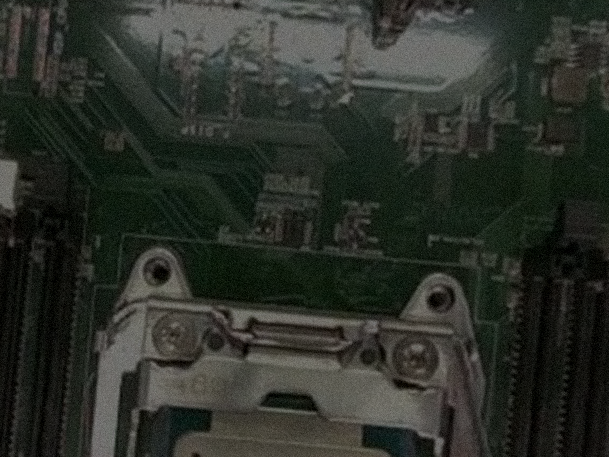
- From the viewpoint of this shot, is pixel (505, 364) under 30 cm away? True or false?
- true
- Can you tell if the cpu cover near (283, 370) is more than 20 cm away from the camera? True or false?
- false
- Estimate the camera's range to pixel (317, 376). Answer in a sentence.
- The distance between the lens and pixel (317, 376) is 16.1 cm.
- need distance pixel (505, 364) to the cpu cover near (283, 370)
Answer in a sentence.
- Taking depth into account, pixel (505, 364) and the cpu cover near (283, 370) are 4.4 cm apart.
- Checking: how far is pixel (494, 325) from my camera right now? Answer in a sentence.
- From where the picture was taken, pixel (494, 325) is about 17.2 cm away.
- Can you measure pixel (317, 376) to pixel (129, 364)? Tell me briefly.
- Straight-line distance, pixel (317, 376) to pixel (129, 364): 3.7 cm.
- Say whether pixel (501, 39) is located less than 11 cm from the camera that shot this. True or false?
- false
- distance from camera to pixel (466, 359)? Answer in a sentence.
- In this image, the depth of pixel (466, 359) is roughly 16.8 cm.
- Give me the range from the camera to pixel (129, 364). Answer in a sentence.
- The z-distance from the camera to pixel (129, 364) is 16.1 cm.
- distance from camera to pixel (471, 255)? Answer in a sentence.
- In camera coordinates, pixel (471, 255) has a depth of 17.3 cm.
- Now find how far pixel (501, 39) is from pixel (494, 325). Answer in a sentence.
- The direct distance between pixel (494, 325) and pixel (501, 39) works out to 5.7 cm.
